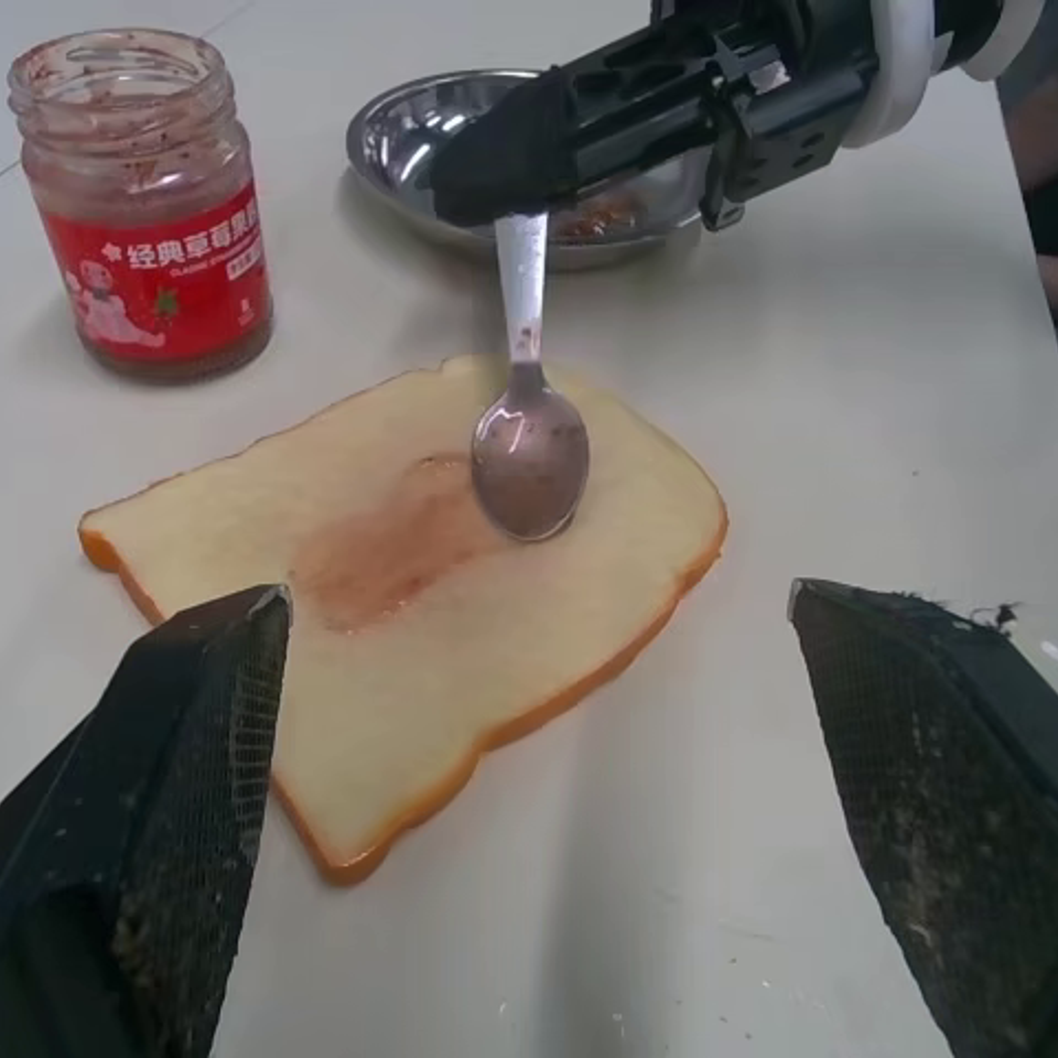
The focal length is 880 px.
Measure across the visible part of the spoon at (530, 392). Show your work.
Actual size ~ 8.3 cm
Edges: (530, 214), (530, 541)
Apparent size = 541 - 214 = 327 px
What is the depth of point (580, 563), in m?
0.203
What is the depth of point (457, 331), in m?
0.279
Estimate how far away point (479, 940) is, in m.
0.156
